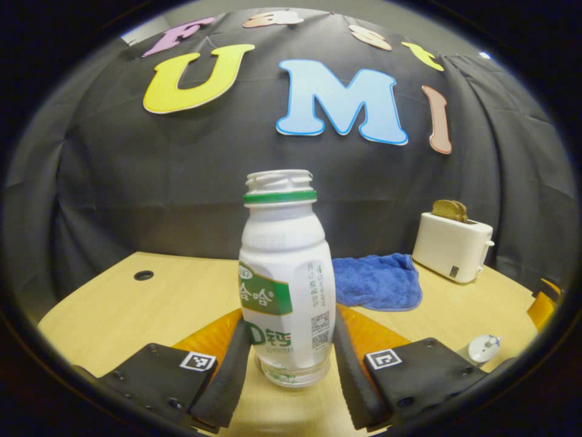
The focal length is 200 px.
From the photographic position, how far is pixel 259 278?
88 mm

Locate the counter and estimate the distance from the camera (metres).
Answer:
(140,303), 0.260 metres

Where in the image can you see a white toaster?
(453,246)

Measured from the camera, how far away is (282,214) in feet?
0.297

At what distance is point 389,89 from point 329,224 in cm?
53.7

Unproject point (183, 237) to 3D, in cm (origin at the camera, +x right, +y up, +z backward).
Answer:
(-29.1, -5.6, -47.0)

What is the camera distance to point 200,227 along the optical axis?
467 millimetres

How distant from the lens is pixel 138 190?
420 millimetres

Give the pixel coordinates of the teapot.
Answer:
(483, 349)

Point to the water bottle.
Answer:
(286, 285)

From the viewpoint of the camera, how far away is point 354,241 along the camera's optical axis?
521mm

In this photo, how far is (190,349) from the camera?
6.9 cm

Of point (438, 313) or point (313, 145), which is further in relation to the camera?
point (313, 145)

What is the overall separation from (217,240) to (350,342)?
45.9cm

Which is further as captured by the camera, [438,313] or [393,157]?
[393,157]

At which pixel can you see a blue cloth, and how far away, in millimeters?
(377, 282), 366 millimeters

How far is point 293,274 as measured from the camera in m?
0.087

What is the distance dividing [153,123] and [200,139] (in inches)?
7.20

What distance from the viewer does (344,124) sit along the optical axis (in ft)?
1.434

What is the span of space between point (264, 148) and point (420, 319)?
0.540m

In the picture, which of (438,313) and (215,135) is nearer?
(438,313)

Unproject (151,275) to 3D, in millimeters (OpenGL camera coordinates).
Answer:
(-344, -159, -368)
